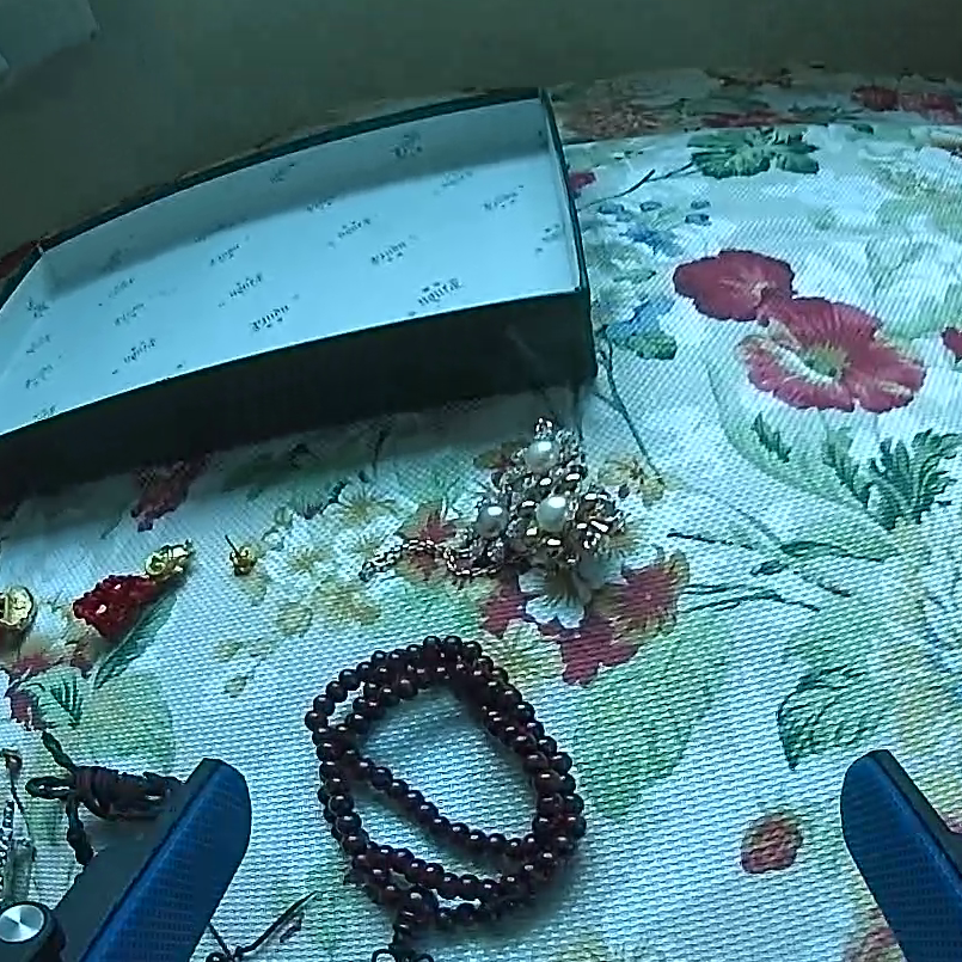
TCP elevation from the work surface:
1.1in
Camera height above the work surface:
6.0in
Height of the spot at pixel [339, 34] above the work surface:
1.9in
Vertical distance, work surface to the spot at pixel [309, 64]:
1.1in
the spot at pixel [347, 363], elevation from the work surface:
1.0in
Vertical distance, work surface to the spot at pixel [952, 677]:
0.0in
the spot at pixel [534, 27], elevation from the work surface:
0.6in
